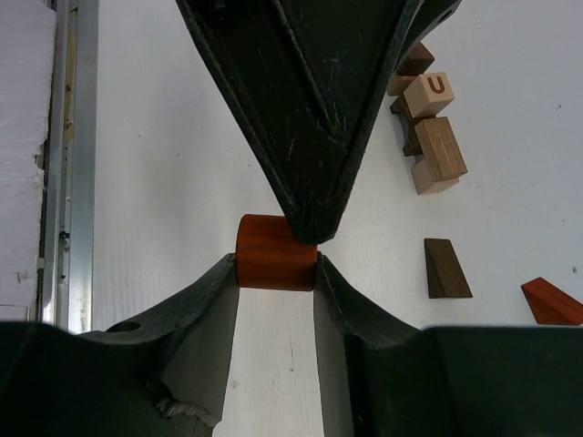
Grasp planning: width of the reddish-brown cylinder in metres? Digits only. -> 0.029
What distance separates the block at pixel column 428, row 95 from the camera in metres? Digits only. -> 0.327
